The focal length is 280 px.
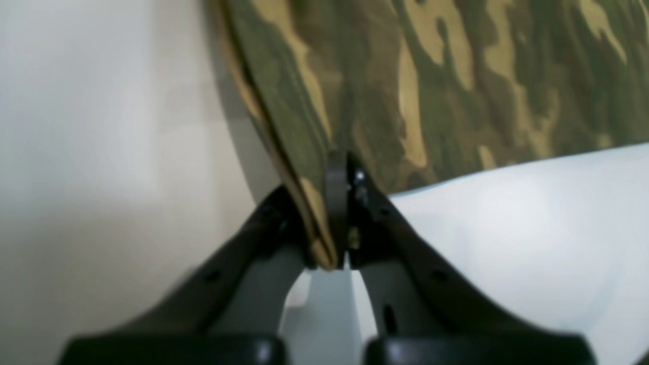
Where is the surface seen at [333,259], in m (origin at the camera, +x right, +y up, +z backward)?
(0.001, -0.026, -0.097)

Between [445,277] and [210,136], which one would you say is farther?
[210,136]

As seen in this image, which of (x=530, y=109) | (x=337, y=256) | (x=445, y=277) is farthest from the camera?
(x=530, y=109)

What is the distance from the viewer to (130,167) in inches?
4.72

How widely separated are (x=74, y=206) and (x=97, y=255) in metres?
0.023

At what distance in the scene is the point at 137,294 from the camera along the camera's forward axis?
11.9cm

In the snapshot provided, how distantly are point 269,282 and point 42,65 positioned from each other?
0.139m

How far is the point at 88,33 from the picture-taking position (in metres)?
0.118

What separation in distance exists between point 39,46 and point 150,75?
0.158 feet

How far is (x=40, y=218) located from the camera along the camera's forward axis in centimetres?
11.7

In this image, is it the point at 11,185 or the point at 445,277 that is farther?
the point at 11,185

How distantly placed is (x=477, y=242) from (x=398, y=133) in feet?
0.246

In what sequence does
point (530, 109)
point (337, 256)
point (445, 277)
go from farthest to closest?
1. point (530, 109)
2. point (337, 256)
3. point (445, 277)

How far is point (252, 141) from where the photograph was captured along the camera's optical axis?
12.5cm

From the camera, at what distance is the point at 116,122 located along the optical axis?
11.9 centimetres

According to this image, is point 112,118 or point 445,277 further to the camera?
point 112,118

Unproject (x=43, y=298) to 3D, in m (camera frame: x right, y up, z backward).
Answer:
(-0.124, -0.049, -0.117)

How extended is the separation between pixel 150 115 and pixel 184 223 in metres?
0.050

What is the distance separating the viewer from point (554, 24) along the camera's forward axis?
149 mm

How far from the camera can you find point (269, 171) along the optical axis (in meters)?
0.125

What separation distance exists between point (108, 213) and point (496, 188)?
0.190 metres

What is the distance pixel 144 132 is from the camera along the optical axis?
0.120m

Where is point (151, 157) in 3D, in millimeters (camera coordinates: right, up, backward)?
(-78, 12, -121)
